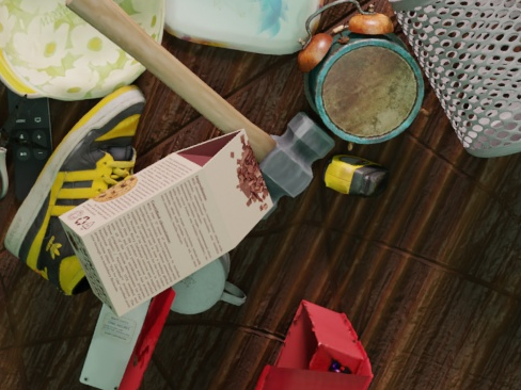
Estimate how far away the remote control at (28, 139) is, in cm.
110.1
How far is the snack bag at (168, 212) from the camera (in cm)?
99.3
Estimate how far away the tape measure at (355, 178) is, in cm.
106.0
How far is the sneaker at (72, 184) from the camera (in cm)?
104.2
